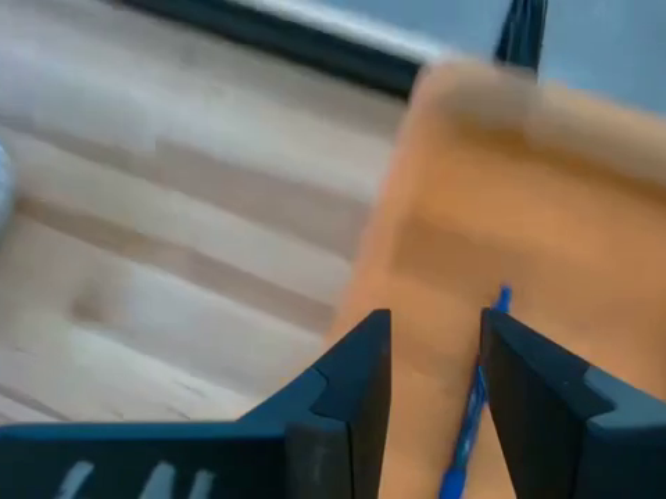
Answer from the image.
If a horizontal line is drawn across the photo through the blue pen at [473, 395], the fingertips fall above it.
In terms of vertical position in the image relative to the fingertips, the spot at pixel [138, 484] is further down.
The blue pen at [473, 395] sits 0.236 m from the camera.
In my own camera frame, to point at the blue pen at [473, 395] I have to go down.
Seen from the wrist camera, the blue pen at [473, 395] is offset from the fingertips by 0.028 m right.
